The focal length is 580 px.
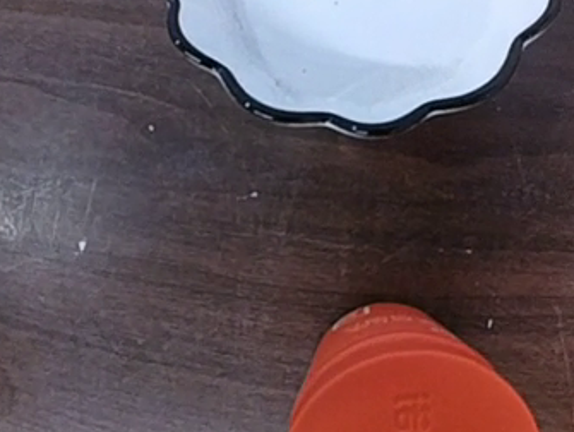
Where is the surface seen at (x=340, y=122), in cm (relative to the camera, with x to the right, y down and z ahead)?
(1.6, -2.8, 17.1)

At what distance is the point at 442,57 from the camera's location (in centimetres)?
20.2

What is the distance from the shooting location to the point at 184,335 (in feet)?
0.71

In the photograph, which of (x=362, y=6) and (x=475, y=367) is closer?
(x=475, y=367)

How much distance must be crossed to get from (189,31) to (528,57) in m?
0.13

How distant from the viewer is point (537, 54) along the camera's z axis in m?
0.21

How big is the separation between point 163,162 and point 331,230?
0.229 feet

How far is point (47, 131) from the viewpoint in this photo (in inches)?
9.00

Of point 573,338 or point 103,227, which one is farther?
point 103,227

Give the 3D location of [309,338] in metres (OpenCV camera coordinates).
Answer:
(0.008, 0.045, 0.209)

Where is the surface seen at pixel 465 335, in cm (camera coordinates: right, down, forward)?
(6.5, 4.4, 20.4)

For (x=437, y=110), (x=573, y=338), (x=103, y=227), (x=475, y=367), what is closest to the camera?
(x=475, y=367)

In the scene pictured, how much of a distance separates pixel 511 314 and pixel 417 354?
11.6 centimetres

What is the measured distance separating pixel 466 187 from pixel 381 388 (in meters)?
0.12

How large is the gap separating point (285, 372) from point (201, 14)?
13.1 cm

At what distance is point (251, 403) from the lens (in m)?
0.21

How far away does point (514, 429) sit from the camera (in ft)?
0.32

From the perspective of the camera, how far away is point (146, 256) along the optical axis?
0.22 meters

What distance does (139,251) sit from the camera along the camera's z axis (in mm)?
220

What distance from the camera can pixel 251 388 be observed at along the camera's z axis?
211 millimetres

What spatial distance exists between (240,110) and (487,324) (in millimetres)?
123

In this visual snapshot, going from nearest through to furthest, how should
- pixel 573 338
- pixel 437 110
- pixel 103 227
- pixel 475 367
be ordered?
1. pixel 475 367
2. pixel 437 110
3. pixel 573 338
4. pixel 103 227
